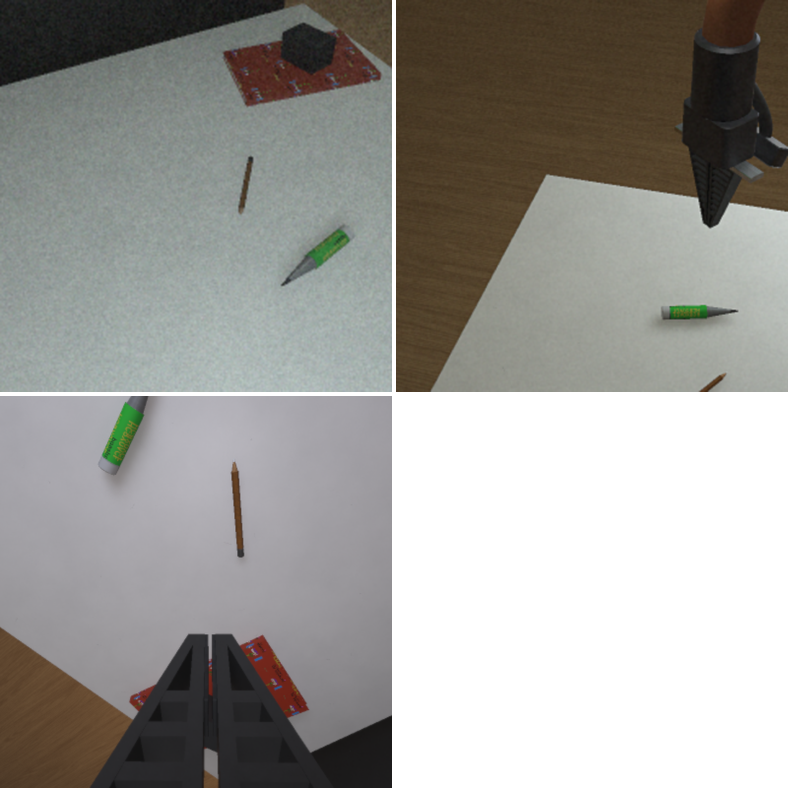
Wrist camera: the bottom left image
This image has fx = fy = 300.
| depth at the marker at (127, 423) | 10.5 in. |
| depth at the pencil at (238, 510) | 12.3 in. |
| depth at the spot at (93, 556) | 13.8 in. |
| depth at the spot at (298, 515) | 12.6 in. |
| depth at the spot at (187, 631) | 15.7 in. |
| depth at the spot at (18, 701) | 54.8 in. |
